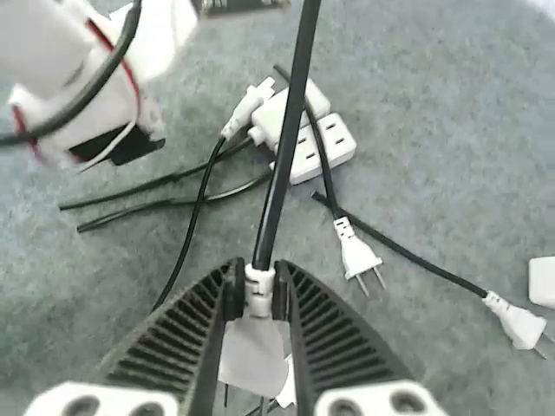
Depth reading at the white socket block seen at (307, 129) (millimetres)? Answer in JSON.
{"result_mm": 266}
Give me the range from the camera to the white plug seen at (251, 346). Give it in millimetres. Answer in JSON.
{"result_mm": 132}
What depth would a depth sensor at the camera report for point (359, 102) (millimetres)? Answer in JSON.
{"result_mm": 309}
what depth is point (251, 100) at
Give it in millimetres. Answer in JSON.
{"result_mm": 274}
